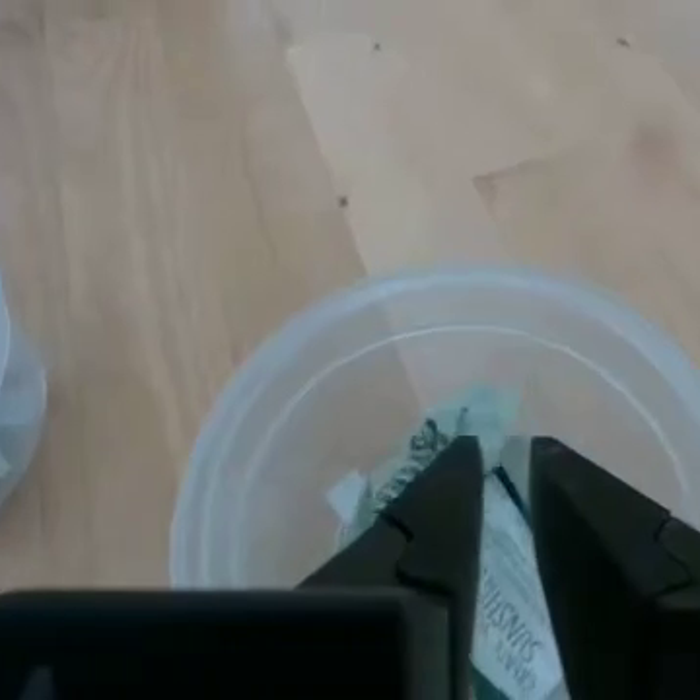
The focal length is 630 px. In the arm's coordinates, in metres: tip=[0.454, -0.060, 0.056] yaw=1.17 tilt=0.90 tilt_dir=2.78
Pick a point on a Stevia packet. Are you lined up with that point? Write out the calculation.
Stevia packet: at (502, 584)
Where the gripper would land if lowered straight down: (493, 523)
Error right in the picture ≈ 0.002 m
Error up in the picture ≈ -0.011 m
Picture right, in the arm's axes = (cos(yaw), sin(yaw)) = (cos(1.17), sin(1.17)) = (0.390, 0.921)
Picture up, in the arm's axes = (-sin(yaw), cos(yaw)) = (-0.921, 0.390)
Move = error right * picture right + error up * picture up = 0.002 * (0.390, 0.921) + (-0.011) * (-0.921, 0.390) = (0.011, -0.002) m
Goal = tip + move = (0.454, -0.060) + (0.011, -0.002) = (0.465, -0.062) m
Distance to move = sqrt(0.011^2 + (-0.002)^2) = 0.011 m
Lined up (within 0.02 m)? 0.011 < 0.02, so yes
